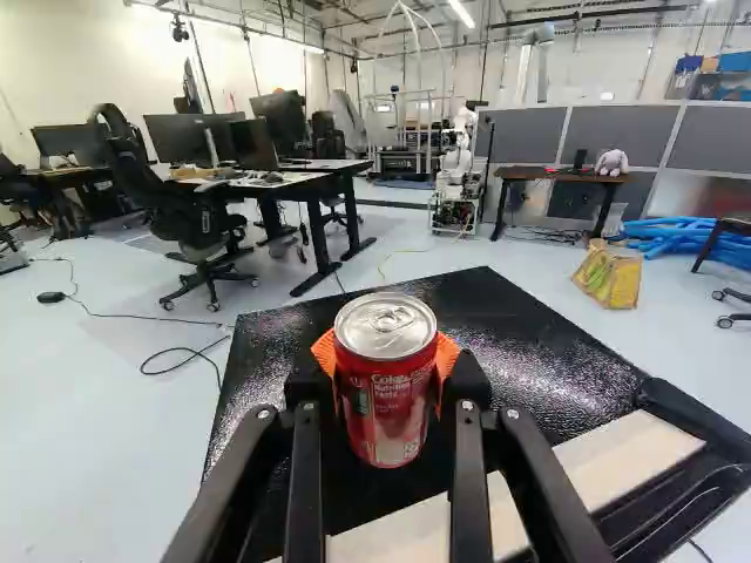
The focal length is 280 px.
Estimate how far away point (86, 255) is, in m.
2.87
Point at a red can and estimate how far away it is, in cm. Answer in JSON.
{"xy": [384, 331], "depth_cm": 14.5}
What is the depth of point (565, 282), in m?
2.12
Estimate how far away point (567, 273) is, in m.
2.23
